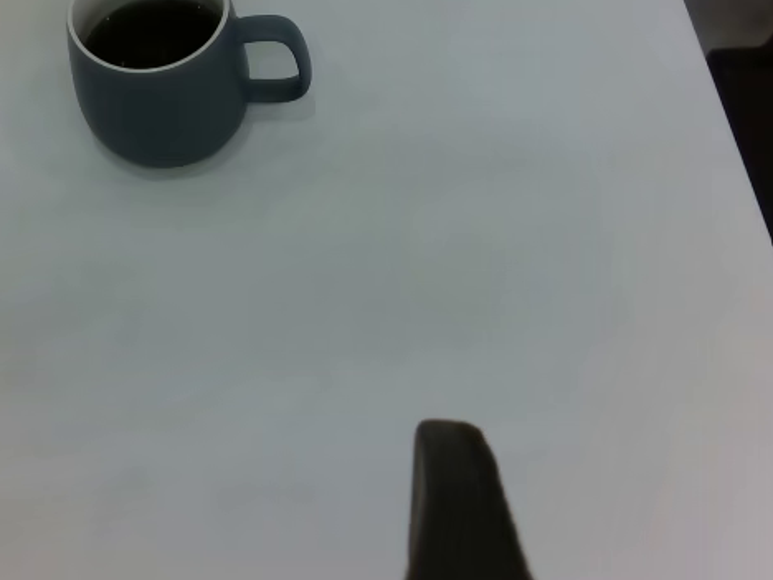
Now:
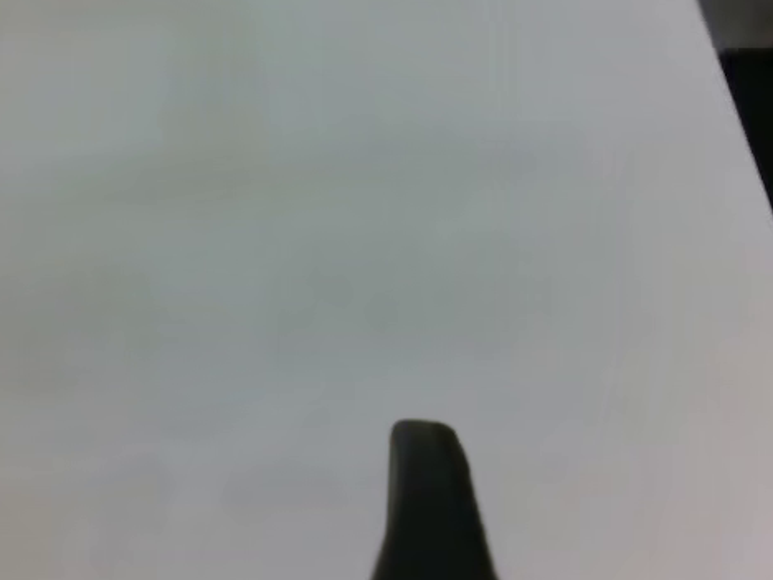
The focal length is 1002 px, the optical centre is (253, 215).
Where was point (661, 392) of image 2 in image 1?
[657, 403]
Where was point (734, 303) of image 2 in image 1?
[728, 311]
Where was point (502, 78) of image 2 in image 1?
[492, 88]
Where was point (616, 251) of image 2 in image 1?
[610, 261]
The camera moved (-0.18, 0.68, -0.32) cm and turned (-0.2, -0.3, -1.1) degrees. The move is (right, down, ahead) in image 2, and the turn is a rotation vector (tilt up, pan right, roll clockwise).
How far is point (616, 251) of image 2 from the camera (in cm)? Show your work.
In image 1: (610, 261)
Lens distortion: small
Without the rotation = (610, 261) rotated by (0.2, 0.3, 1.1) degrees = (615, 264)
Shift in y = 264 - 251 = 13 px
Pixels from centre = 264 - 215 = 49 px
Depth = (focal length * move down - pixels from centre * move ahead) / shift = (1002 * 0.68 - 49 * (-0.32)) / 13 = (681.36 - (-15.68)) / 13 = 697.04 / 13 = 53.6 cm
